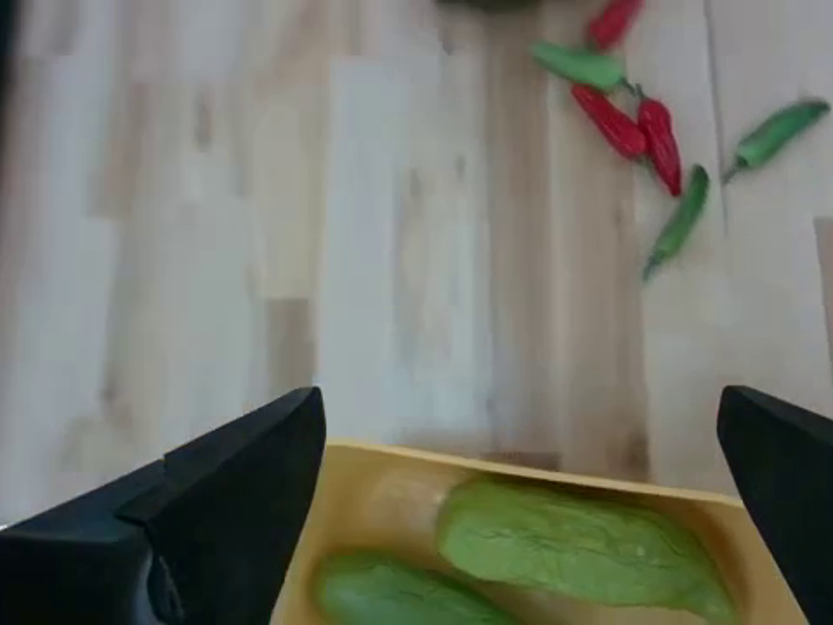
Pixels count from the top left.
Q: To head to the small green chilli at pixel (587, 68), should the yellow tray at pixel (382, 488) move down or up in the image?
A: Up
Q: Could you check if the yellow tray at pixel (382, 488) is to the left or right of the small green chilli in this image?
A: Left
